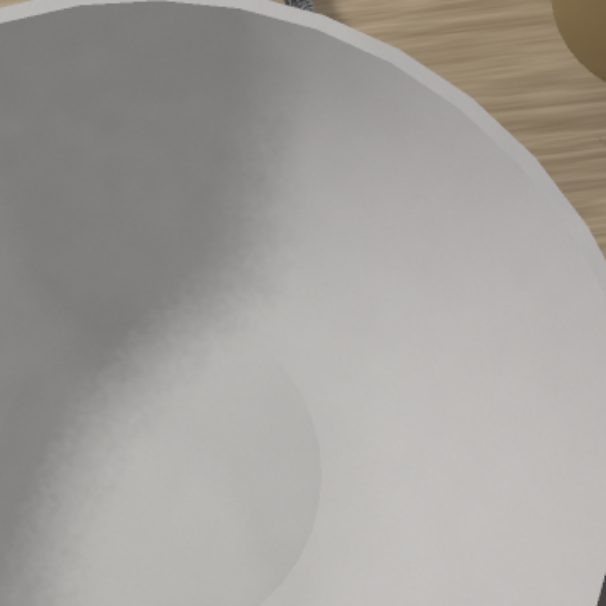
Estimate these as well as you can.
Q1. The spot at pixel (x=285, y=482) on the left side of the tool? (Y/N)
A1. N

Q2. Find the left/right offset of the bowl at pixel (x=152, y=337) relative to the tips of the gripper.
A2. That's 0.6 in left.

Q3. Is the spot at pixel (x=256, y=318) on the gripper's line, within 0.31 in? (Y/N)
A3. N

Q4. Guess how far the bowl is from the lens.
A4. That's 8.2 in.

